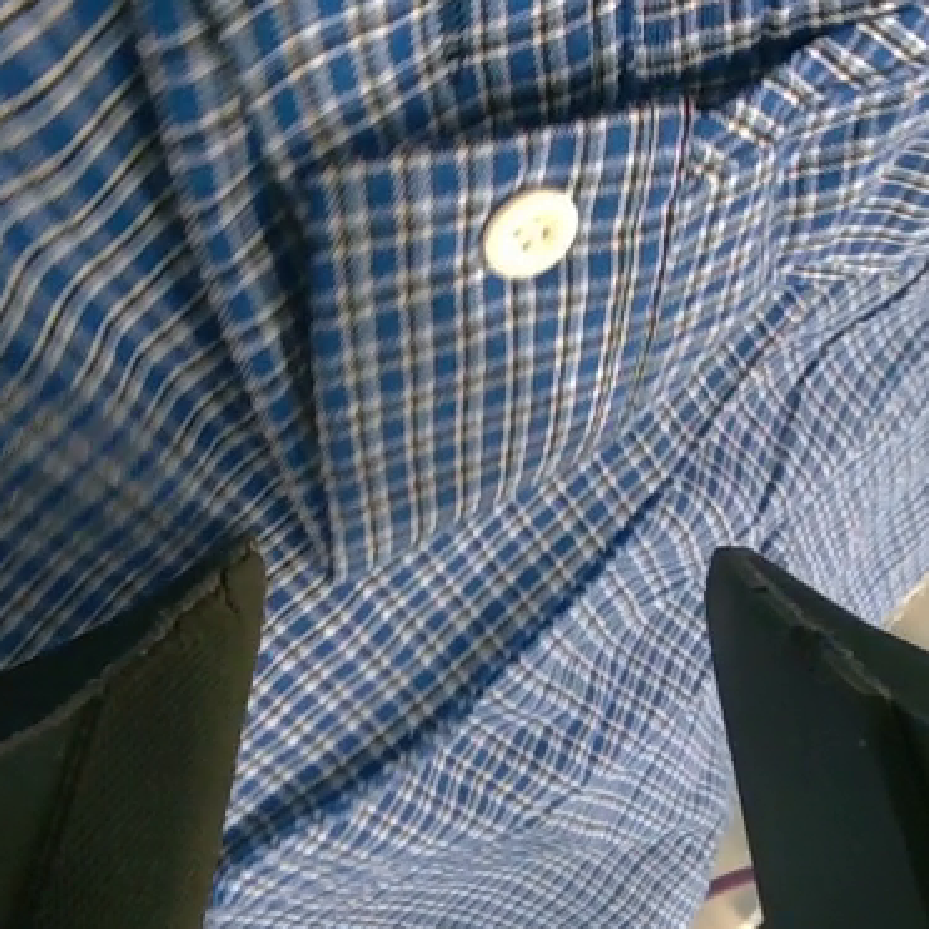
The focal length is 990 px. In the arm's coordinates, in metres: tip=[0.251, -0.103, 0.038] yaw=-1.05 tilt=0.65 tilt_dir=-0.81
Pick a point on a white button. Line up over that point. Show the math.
White button: pixel (532, 231)
Where the gripper would land: (451, 512)
Error right in the image: about 0.011 m
Error up in the image: about 0.049 m
Image right, in the arm's axes = (cos(yaw), sin(yaw)) = (cos(-1.05), sin(-1.05)) = (0.498, -0.867)
Image up, in the arm's axes = (-sin(yaw), cos(yaw)) = (0.867, 0.498)
Move = error right * image right + error up * image up = 0.011 * (0.498, -0.867) + 0.049 * (0.867, 0.498) = (0.048, 0.015) m
Target = tip + move = (0.251, -0.103) + (0.048, 0.015) = (0.299, -0.088) m
Length of the move = sqrt(0.048^2 + 0.015^2) = 0.050 m
Already lined up (within 0.02 m)? 0.050 >= 0.02, so no
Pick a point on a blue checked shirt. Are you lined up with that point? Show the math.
Blue checked shirt: pixel (121, 141)
Where the gripper would land: (451, 512)
Error right in the image: about -0.033 m
Error up in the image: about 0.069 m
Image right, in the arm's axes = (cos(yaw), sin(yaw)) = (cos(-1.05), sin(-1.05)) = (0.498, -0.867)
Image up, in the arm's axes = (-sin(yaw), cos(yaw)) = (0.867, 0.498)
Move = error right * image right + error up * image up = -0.033 * (0.498, -0.867) + 0.069 * (0.867, 0.498) = (0.043, 0.063) m
Target = tip + move = (0.251, -0.103) + (0.043, 0.063) = (0.294, -0.040) m
Length of the move = sqrt(0.043^2 + 0.063^2) = 0.076 m
Lined up (within 0.02 m)? 0.076 >= 0.02, so no
